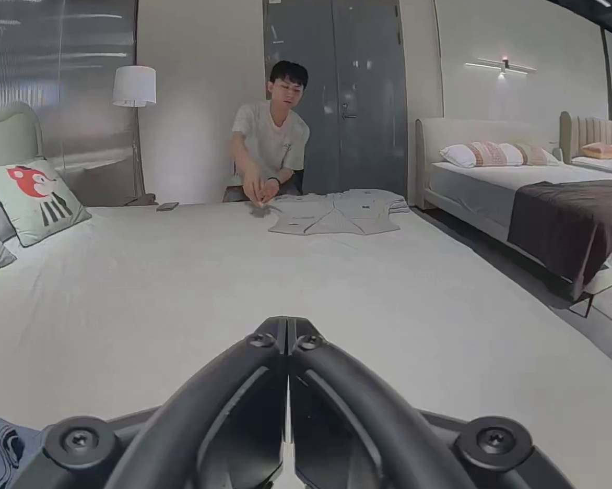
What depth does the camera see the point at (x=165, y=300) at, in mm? Roughly 567 millimetres.
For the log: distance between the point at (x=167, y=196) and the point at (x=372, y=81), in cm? Roughly 244 centimetres.
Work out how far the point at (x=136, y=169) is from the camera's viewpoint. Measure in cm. Roughly 259 centimetres.
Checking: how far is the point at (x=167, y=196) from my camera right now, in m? Roughly 2.86 metres.
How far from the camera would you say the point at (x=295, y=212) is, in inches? Roughly 45 inches.
